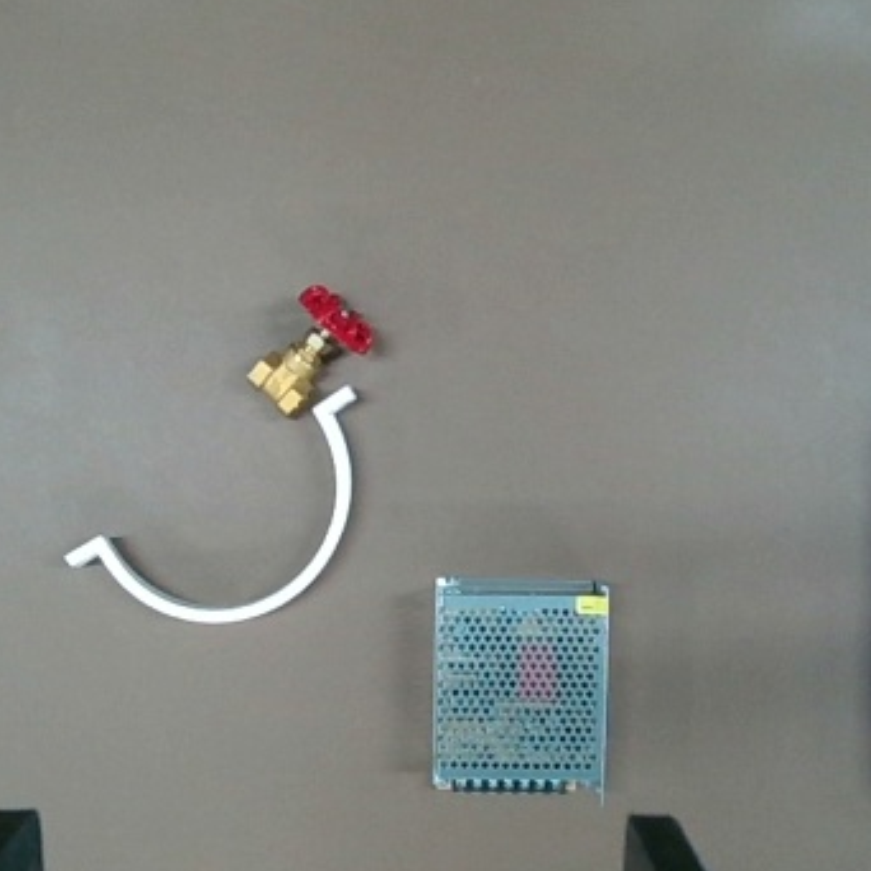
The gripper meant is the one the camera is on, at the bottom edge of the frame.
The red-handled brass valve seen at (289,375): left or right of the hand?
Left

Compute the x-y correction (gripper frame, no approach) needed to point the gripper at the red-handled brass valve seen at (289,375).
Left by 5.3 centimetres, up by 9.5 centimetres

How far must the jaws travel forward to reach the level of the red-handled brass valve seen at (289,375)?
About 42.7 centimetres

